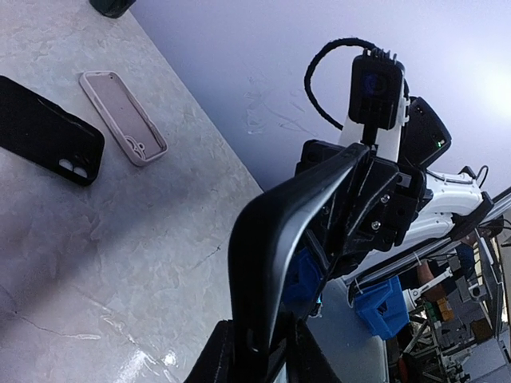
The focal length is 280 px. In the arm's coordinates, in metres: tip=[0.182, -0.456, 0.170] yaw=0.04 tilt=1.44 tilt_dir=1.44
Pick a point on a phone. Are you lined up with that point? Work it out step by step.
Phone: pixel (275, 239)
Spot straight below the gripper: (88, 367)
Gap right in the image ≈ -0.038 m (measured parallel to the ground, though from here the point appears right of the landing spot)
Gap up in the image ≈ -0.001 m
Image right, in the arm's axes = (cos(yaw), sin(yaw)) = (cos(0.04), sin(0.04)) = (0.999, 0.040)
Image up, in the arm's axes = (-sin(yaw), cos(yaw)) = (-0.040, 0.999)
Move = gap right * image right + gap up * image up = -0.038 * (0.999, 0.040) + (-0.001) * (-0.040, 0.999) = (-0.038, -0.003) m
Goal = tip + move = (0.182, -0.456) + (-0.038, -0.003) = (0.144, -0.459) m
Length of the move = sqrt((-0.038)^2 + (-0.003)^2) = 0.038 m
Lined up (within 0.02 m)? 0.038 >= 0.02, so no
